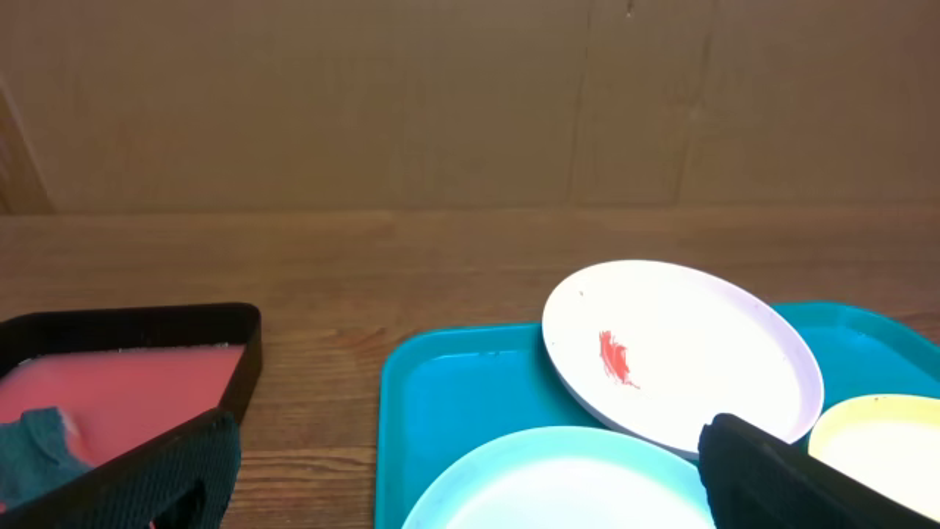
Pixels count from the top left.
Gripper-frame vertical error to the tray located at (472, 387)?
6.0 inches down
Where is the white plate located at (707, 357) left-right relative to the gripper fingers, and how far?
6.9 inches to the right
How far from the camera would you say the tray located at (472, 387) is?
13.3 inches
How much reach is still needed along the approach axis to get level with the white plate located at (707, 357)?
8.6 inches
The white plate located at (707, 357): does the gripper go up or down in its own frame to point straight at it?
down
